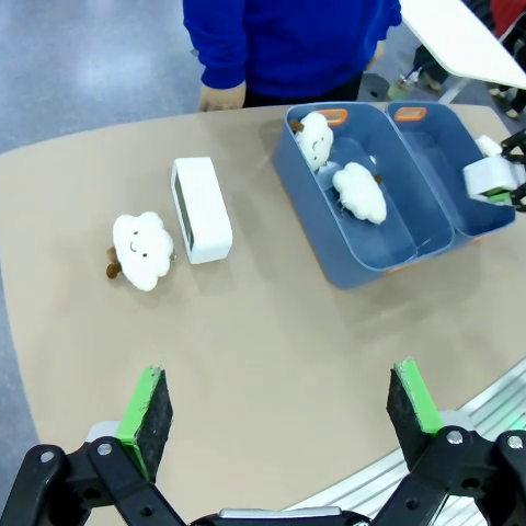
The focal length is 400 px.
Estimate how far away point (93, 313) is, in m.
0.452
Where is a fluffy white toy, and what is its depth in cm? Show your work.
Location: (362, 197)
Edge pixels: (345, 166), (374, 222)
Size in the image = √((374 - 345)² + (222 - 166)²) = 63 px
True size ≈ 10.0 cm
Depth = focal length × true size / size in the image = 400 × 10.0 / 63 = 63.5 cm
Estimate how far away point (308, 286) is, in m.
0.560
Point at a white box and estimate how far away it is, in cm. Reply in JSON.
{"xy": [206, 227], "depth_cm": 46.5}
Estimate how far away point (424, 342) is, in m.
0.588
